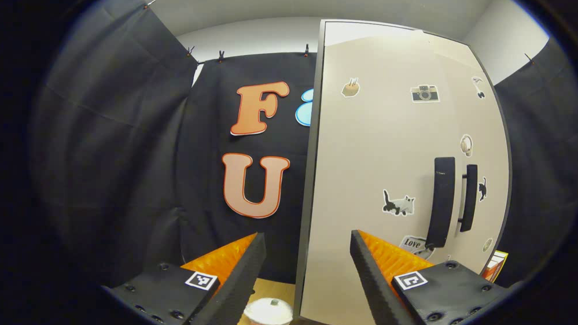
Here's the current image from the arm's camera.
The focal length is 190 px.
Give an estimate of the distance between the surface at x=412, y=192 and the surface at x=188, y=117.
=> approx 100.1 cm
Is the surface at x=327, y=228 or is the surface at x=188, y=117 the farther one from the camera?
=> The surface at x=188, y=117 is further away.
Give the depth of the surface at x=299, y=221 relative to the camera.
=> Looks like 76.6 cm.
Could you check if the surface at x=425, y=128 is closer to the camera than 20 cm? Write 1 for yes and 0 for no.
=> 0
